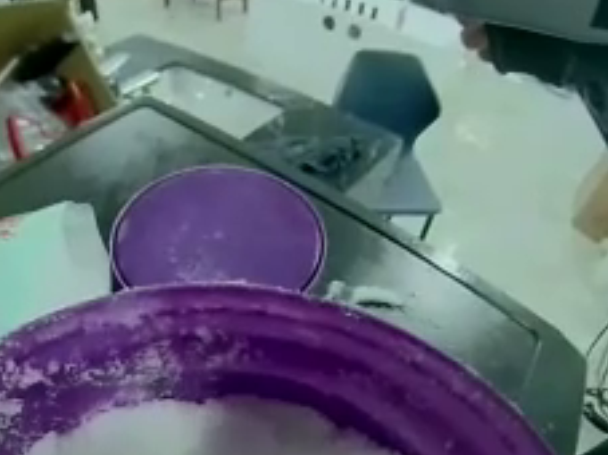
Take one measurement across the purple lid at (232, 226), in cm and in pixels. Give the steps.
Real span: about 17.2 cm
Edge pixels: (114, 225), (322, 228)
Span in the image = sqrt((322 - 114)^2 + (228 - 225)^2) = 208 px
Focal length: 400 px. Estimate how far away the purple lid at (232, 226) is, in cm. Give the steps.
Distance from the camera = focal length * real span / span in the image = 400 * 17.2 / 208 = 33.1 cm
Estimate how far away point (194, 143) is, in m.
0.397
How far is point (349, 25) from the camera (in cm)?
234.6
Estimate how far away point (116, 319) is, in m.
0.097
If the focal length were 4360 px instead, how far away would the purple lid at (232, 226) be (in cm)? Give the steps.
Distance from the camera = focal length * real span / span in the image = 4360 * 17.2 / 208 = 360.5 cm
